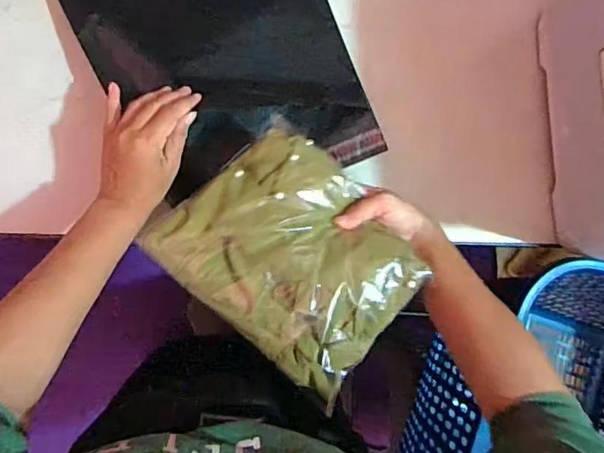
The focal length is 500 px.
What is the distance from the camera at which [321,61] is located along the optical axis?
0.578m

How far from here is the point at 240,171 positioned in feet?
1.596

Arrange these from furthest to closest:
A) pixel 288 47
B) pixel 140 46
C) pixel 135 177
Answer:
pixel 288 47 > pixel 140 46 > pixel 135 177

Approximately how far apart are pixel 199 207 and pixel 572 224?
43.1 cm

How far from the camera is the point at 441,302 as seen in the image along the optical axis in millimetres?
484

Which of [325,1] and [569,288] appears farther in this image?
[569,288]

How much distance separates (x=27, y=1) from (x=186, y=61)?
0.644ft

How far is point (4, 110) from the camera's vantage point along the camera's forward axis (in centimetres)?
54.0

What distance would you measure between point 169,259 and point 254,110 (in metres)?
0.202

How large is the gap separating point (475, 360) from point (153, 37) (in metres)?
0.449

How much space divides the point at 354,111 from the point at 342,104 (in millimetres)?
16

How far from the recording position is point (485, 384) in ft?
1.466

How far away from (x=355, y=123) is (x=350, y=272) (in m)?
0.197

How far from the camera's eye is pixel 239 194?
0.476 meters

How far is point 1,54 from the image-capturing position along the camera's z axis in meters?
0.537

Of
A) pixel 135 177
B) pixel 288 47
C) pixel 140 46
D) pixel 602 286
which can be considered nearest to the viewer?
pixel 135 177

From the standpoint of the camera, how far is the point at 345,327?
0.462 metres

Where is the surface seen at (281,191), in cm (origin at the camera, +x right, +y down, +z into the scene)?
(-2.0, -3.4, 47.7)

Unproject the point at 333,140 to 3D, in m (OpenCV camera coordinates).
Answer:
(0.036, -0.101, 0.582)

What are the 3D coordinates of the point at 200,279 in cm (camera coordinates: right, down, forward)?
(-9.3, 4.7, 45.9)

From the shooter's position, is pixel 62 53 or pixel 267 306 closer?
pixel 267 306

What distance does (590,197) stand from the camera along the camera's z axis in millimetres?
566

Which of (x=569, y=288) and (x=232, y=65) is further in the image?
(x=569, y=288)
